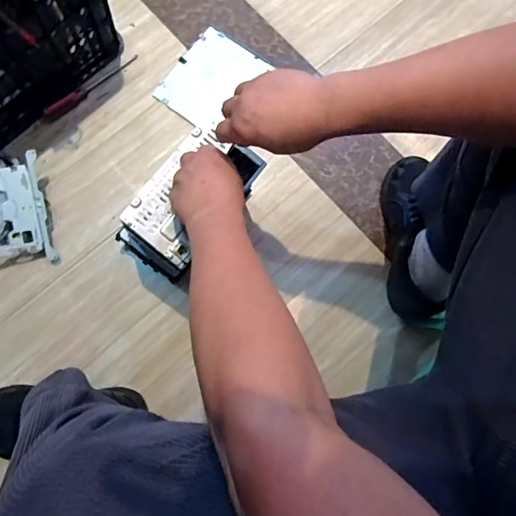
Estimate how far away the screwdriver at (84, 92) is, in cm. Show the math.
Opposite edges: (43, 118), (137, 59)
Actual size across the line of sight ≈ 20.3 cm
Size in the image = √((137 − 43)² + (118 − 59)²) = 111 px
Focal length ≈ 440 px
Depth = focal length × actual size ÷ size in the image = 440 × 20.3 ÷ 111 = 80.5 cm
